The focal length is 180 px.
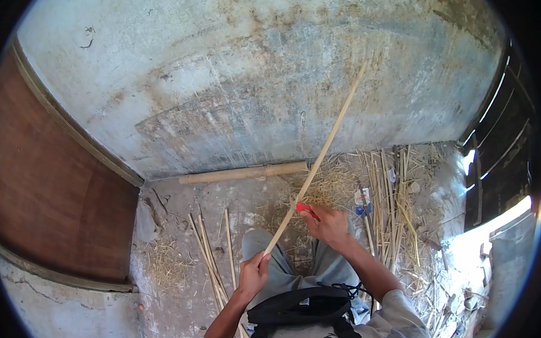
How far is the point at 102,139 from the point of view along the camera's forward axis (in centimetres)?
75.1

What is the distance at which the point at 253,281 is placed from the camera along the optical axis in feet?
1.248

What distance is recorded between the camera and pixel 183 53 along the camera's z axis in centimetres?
49.9

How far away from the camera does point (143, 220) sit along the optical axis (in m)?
0.997

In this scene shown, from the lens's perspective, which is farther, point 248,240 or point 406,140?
point 406,140

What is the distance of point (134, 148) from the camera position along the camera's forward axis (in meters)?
0.877

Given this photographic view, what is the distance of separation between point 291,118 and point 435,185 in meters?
1.065

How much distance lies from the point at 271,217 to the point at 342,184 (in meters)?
0.442

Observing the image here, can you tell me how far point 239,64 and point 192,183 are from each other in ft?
2.776

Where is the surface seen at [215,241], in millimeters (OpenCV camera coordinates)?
(-308, 411, 952)

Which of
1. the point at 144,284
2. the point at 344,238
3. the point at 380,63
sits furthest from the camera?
the point at 144,284

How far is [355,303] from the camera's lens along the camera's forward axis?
431 millimetres

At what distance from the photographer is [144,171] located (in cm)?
110.6

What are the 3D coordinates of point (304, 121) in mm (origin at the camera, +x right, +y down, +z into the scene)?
(166, -226, 857)

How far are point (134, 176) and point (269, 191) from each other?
1.003 m

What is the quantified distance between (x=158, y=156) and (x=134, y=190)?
47.8cm

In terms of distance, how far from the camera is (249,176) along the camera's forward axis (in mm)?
1081

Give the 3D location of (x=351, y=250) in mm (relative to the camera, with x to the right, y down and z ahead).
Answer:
(204, 201, 392)

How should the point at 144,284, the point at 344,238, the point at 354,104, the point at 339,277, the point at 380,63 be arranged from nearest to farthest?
1. the point at 344,238
2. the point at 339,277
3. the point at 380,63
4. the point at 354,104
5. the point at 144,284

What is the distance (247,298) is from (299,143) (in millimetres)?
808

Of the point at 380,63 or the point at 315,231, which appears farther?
the point at 380,63

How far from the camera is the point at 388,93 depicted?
680 millimetres

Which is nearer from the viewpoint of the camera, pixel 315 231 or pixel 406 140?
pixel 315 231
